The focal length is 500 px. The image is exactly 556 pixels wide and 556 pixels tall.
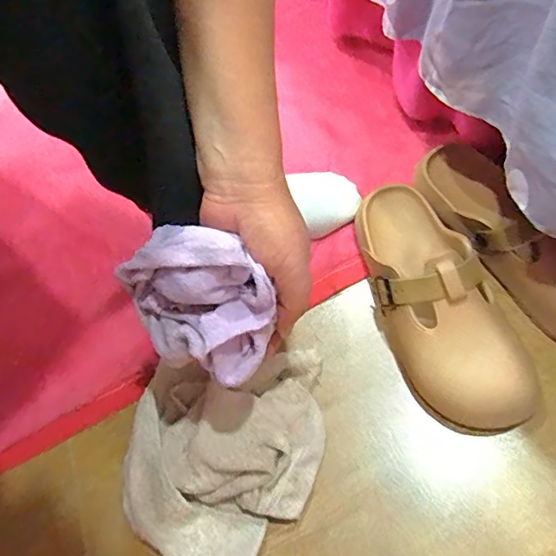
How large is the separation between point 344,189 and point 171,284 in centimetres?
28.0

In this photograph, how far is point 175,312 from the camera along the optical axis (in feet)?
1.195

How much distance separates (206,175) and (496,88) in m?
0.260

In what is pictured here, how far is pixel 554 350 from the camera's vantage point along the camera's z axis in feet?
1.566

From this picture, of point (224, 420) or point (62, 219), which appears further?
point (62, 219)

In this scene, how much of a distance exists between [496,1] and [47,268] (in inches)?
20.58

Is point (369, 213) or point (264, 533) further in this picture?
point (369, 213)

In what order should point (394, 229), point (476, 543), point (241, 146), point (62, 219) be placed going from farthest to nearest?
point (62, 219) → point (394, 229) → point (476, 543) → point (241, 146)

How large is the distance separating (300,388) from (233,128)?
26.2cm

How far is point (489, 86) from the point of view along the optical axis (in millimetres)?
402

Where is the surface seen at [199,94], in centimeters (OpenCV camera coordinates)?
(-5.1, -12.1, 32.0)

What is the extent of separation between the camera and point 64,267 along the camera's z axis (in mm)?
585

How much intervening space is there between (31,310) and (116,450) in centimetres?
18.1

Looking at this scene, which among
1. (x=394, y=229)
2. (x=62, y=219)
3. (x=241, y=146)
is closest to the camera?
(x=241, y=146)

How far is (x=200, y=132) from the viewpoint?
13.00 inches

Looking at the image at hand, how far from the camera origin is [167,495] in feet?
1.481

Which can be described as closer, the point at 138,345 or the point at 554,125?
the point at 554,125

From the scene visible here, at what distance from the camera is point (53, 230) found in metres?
0.604

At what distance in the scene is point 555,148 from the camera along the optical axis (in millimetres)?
328

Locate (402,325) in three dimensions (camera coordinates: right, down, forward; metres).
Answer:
(0.116, 0.041, 0.471)

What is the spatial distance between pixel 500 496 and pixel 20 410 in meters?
0.440

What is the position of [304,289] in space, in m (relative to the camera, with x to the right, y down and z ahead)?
(0.020, 0.006, 0.359)

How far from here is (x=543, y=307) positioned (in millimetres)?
471
